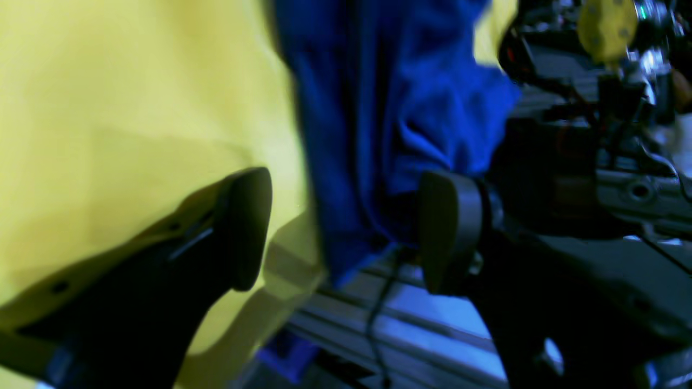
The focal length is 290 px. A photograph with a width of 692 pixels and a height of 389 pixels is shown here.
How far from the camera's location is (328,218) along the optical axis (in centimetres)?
14.6

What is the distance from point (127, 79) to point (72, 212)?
37mm

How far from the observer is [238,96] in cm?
10.5

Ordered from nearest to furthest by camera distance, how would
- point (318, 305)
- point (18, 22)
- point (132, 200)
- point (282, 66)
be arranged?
1. point (18, 22)
2. point (132, 200)
3. point (282, 66)
4. point (318, 305)

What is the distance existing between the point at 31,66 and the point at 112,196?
0.110ft

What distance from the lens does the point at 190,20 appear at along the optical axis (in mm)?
88

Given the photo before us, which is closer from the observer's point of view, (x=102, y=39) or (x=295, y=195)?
(x=102, y=39)

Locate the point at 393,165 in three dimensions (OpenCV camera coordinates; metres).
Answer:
(0.020, -0.016, 0.143)

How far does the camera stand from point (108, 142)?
0.077 meters

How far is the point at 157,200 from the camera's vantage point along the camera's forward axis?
89 mm

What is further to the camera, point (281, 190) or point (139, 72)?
point (281, 190)

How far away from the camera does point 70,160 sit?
7.1 centimetres

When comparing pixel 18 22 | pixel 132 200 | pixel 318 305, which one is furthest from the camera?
pixel 318 305

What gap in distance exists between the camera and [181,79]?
9.0cm

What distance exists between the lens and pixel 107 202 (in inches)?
3.10

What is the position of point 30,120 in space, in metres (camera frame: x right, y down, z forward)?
(-0.072, -0.017, 0.064)

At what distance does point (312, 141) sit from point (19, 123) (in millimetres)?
91

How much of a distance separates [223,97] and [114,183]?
0.043 m

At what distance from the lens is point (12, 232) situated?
0.214ft

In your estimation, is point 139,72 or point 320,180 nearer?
point 139,72

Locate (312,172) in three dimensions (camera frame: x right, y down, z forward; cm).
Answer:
(-1.9, -1.2, 13.9)

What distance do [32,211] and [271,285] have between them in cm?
8.2

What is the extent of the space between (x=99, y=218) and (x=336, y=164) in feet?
0.295
